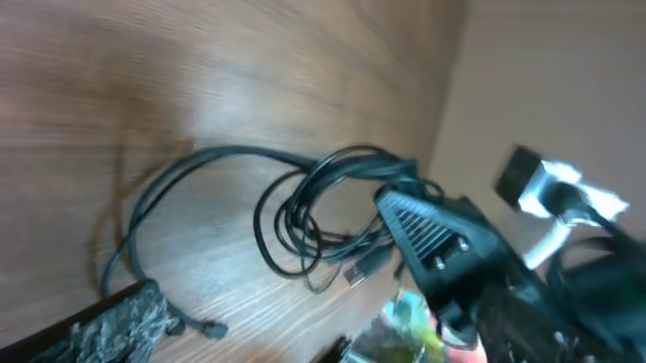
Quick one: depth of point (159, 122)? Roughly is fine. 19 cm
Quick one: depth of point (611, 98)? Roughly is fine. 68 cm
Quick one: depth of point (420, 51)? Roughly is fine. 57 cm
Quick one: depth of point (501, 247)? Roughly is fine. 22 cm
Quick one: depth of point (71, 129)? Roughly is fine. 15 cm
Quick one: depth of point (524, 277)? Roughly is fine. 20 cm
